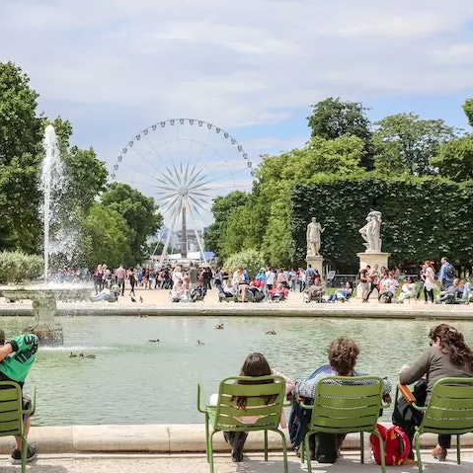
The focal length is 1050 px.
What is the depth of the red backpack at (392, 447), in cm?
695.3
